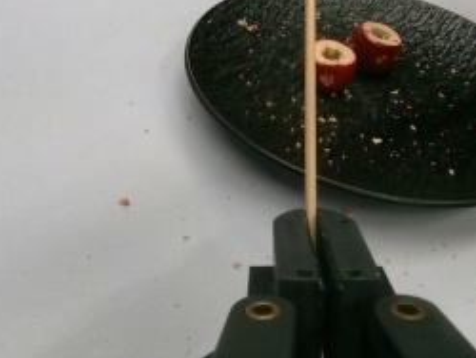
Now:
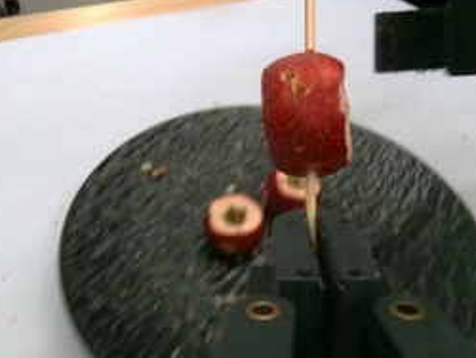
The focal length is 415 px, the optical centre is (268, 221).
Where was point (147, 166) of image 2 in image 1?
[242, 22]
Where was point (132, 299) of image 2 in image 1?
[252, 109]
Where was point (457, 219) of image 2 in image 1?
out of view
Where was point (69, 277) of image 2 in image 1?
[200, 86]
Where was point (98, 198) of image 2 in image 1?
[207, 40]
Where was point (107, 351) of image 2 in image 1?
[245, 133]
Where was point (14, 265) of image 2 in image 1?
[136, 95]
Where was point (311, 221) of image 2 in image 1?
on the gripper
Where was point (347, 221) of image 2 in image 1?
on the gripper
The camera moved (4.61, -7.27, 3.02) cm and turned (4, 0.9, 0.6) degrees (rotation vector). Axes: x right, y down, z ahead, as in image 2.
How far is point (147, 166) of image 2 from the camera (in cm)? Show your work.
In image 1: (242, 22)
Lens distortion: small
Corrected for the turn = (242, 22) rotated by (-4, -0.9, -0.6) degrees = (234, 57)
Disparity in y = 57 - 166 = -109 px
Pixels from centre = 57 - 221 = -164 px
Depth = (focal length · move down - pixels from centre · move ahead) / disparity = (415 · (-7.27) - (-164) · 3.02) / (-109) = (-3017.05 - (-495.28)) / (-109) = -2521.77 / (-109) = 23.1 cm
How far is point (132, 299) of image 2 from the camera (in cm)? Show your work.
In image 1: (252, 109)
Lens distortion: small
Corrected for the turn = (252, 109) rotated by (-4, -0.9, -0.6) degrees = (245, 140)
Disparity in y = 140 - 299 = -159 px
Pixels from centre = 140 - 221 = -81 px
Depth = (focal length · move down - pixels from centre · move ahead) / disparity = (415 · (-7.27) - (-81) · 3.02) / (-159) = (-3017.05 - (-244.62)) / (-159) = -2772.43 / (-159) = 17.4 cm
